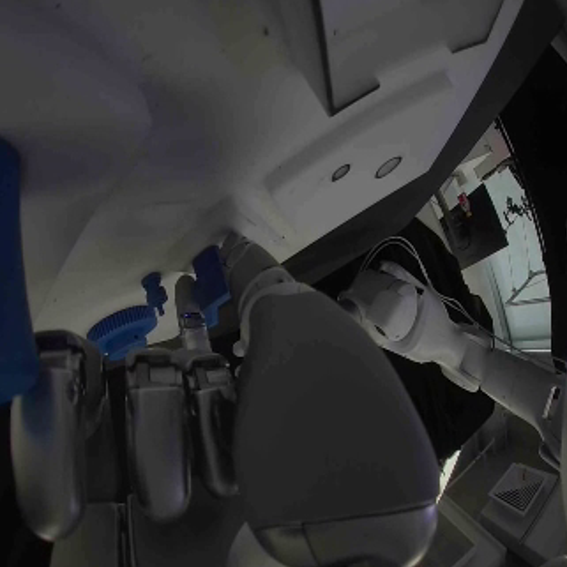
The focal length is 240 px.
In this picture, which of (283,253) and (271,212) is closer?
(271,212)

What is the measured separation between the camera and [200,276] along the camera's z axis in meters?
0.133

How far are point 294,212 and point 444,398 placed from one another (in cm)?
146.8

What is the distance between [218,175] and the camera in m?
0.098

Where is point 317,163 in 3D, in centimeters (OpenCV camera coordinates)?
(1.8, -5.0, 11.8)

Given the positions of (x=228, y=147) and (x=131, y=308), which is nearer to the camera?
(x=228, y=147)

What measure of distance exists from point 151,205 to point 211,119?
4.0 cm

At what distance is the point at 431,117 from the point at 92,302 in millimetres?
235

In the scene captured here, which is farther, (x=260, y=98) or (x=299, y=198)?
(x=299, y=198)

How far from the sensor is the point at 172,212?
101 mm

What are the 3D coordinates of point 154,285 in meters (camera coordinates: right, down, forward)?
(-0.082, -0.001, 0.136)

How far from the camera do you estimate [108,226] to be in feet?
0.262

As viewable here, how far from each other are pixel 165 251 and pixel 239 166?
6.0 cm

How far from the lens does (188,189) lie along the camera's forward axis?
0.095 m

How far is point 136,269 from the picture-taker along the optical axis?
122mm

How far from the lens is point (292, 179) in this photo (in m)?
0.121

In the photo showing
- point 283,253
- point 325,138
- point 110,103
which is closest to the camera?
point 110,103

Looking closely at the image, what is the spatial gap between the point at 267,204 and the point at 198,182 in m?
0.053

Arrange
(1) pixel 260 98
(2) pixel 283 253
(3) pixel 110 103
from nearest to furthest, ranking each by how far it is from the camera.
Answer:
(3) pixel 110 103 → (1) pixel 260 98 → (2) pixel 283 253

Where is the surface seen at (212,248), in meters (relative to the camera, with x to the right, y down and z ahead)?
(-0.041, -0.017, 0.133)

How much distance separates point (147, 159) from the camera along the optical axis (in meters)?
0.068

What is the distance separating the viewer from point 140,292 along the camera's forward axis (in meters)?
0.147

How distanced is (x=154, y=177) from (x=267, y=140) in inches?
1.88
